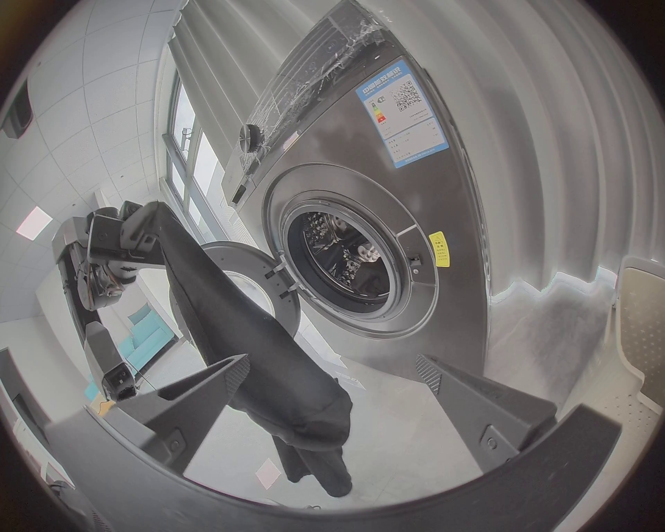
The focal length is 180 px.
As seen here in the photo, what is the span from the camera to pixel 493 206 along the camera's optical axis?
1.389 ft

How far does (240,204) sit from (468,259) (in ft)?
1.815

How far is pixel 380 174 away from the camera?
0.692ft

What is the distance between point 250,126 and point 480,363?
2.153 ft

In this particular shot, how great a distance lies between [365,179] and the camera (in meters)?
0.229

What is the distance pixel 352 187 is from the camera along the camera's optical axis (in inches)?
10.02

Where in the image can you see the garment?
(262, 360)

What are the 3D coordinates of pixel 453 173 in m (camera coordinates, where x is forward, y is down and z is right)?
(0.158, -0.100, 0.130)

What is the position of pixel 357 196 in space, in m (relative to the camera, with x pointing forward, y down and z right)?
(0.260, -0.104, 0.038)

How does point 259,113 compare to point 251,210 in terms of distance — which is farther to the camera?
point 251,210

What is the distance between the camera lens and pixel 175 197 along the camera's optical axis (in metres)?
2.670

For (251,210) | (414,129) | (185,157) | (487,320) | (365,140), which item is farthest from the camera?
(185,157)

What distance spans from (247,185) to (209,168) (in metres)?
2.123

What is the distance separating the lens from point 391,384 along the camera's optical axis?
20.77 inches

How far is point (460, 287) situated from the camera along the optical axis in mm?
230

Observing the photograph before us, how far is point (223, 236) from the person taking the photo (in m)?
2.417

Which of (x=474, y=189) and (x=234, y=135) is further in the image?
(x=234, y=135)

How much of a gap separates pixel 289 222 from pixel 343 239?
382 mm
